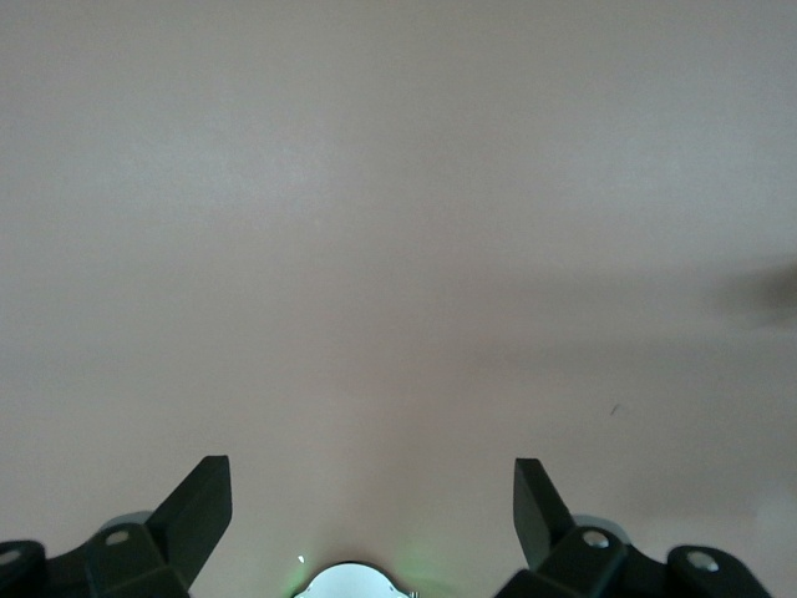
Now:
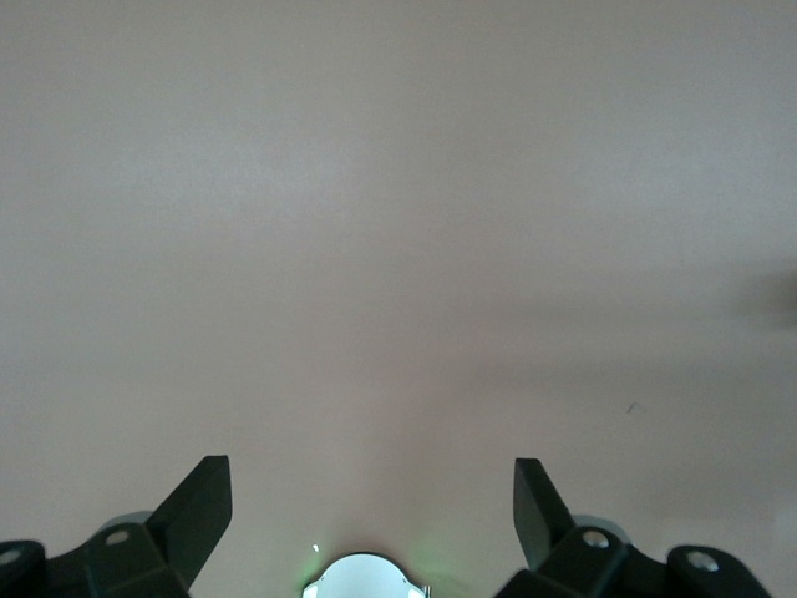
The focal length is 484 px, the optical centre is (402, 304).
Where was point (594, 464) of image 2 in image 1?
[579, 466]
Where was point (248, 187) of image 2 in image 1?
[219, 196]
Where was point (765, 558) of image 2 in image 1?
[748, 553]
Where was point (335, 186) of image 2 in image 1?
[309, 193]
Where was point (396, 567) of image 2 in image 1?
[383, 575]
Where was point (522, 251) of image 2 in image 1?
[502, 255]
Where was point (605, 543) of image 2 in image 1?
on the gripper
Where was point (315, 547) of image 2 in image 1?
[301, 558]
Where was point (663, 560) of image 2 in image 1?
on the gripper
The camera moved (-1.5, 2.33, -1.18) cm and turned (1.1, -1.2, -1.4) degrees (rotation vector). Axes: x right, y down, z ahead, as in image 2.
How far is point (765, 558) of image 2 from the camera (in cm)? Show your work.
Match in image 1: (748, 553)
Lens distortion: small
Without the rotation = (748, 553) rotated by (-1.1, 1.2, 1.4) degrees = (761, 578)
Disparity in y = 578 − 558 = 20 px
Pixels from centre = 578 − 304 = 274 px
Depth = (focal length × move down − pixels from centre × move ahead) / disparity = (484 × 2.33 − 274 × (-1.18)) / 20 = (1127.72 − (-323.32)) / 20 = 1451.04 / 20 = 72.6 cm
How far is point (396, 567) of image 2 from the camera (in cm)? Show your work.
Match in image 1: (383, 575)
Lens distortion: small
Without the rotation = (383, 575) rotated by (-1.1, 1.2, 1.4) degrees = (386, 587)
Disparity in y = 587 − 567 = 20 px
Pixels from centre = 587 − 304 = 283 px
Depth = (focal length × move down − pixels from centre × move ahead) / disparity = (484 × 2.33 − 283 × (-1.18)) / 20 = (1127.72 − (-333.94)) / 20 = 1461.66 / 20 = 73.1 cm
